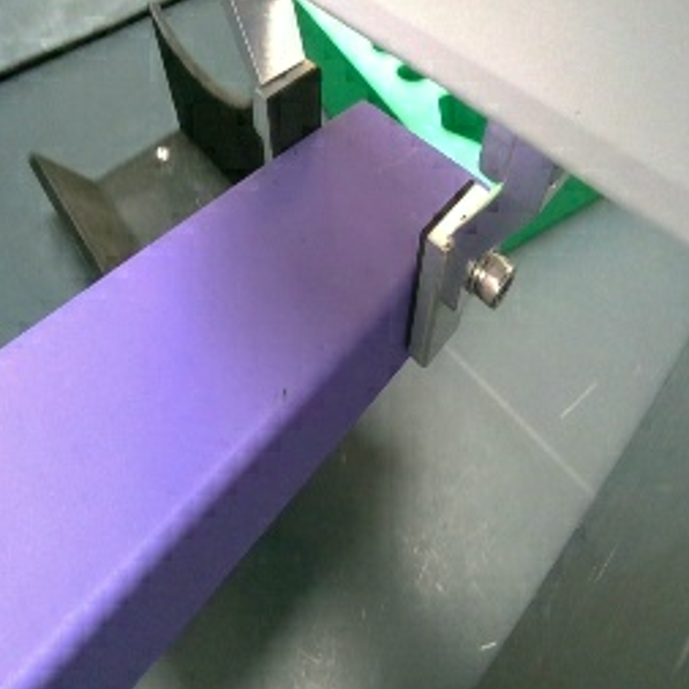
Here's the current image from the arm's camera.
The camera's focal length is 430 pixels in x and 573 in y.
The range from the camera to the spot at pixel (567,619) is 6.1 inches.
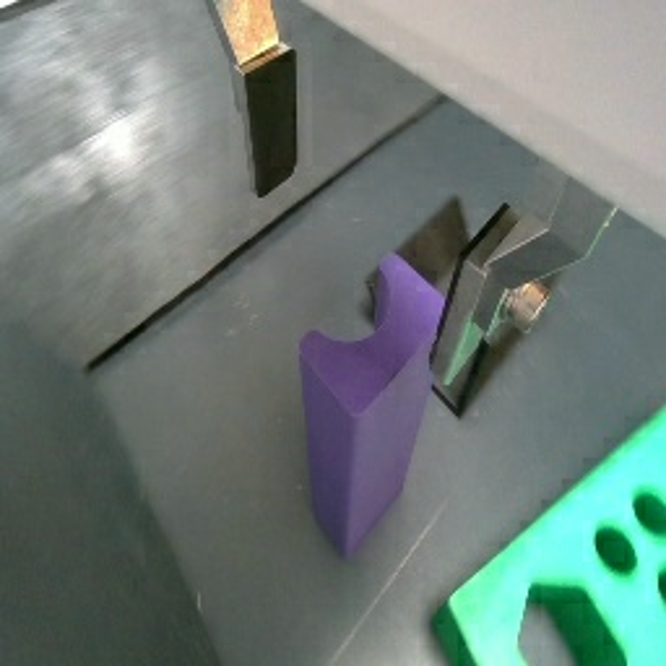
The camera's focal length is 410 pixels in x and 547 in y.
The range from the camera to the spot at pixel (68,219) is 12.7 inches.
